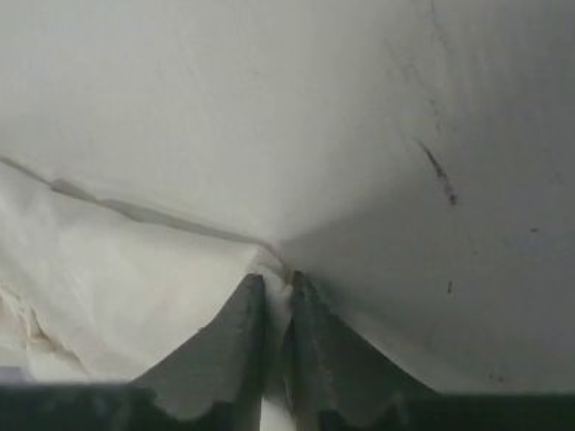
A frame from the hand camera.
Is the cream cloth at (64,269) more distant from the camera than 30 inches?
no
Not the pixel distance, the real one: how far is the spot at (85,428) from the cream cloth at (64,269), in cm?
29 centimeters
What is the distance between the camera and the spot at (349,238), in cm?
13 centimeters
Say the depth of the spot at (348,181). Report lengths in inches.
5 inches
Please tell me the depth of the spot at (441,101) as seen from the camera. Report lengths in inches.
4 inches
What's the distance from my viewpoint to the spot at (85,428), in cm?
3 centimeters
